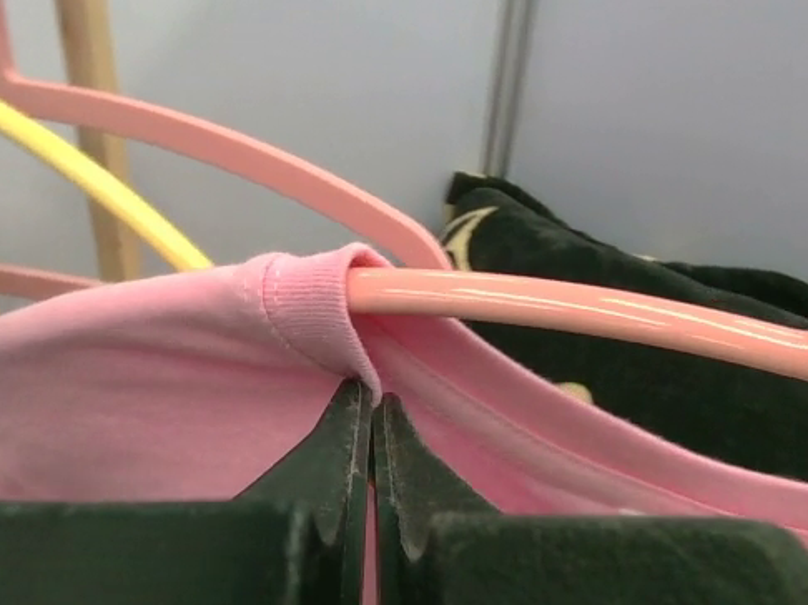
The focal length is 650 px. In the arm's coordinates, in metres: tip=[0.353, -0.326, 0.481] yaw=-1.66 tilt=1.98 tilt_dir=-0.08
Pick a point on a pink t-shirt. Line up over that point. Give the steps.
Pink t-shirt: at (75, 398)
Going straight down, the gripper lands at: (372, 402)
Offset right in the picture ≈ -0.074 m
Offset up in the picture ≈ 0.008 m
Picture right, in the arm's axes = (cos(yaw), sin(yaw)) = (cos(-1.66), sin(-1.66)) = (-0.089, -0.996)
Picture up, in the arm's axes = (-sin(yaw), cos(yaw)) = (0.996, -0.089)
Move = offset right × picture right + offset up × picture up = -0.074 × (-0.089, -0.996) + 0.008 × (0.996, -0.089) = (0.015, 0.073) m
New position = tip + move = (0.353, -0.326) + (0.015, 0.073) = (0.368, -0.253) m
Distance to move = √(0.015² + 0.073²) = 0.075 m
Lined up already (within 0.02 m)? 0.075 ≥ 0.02, so no
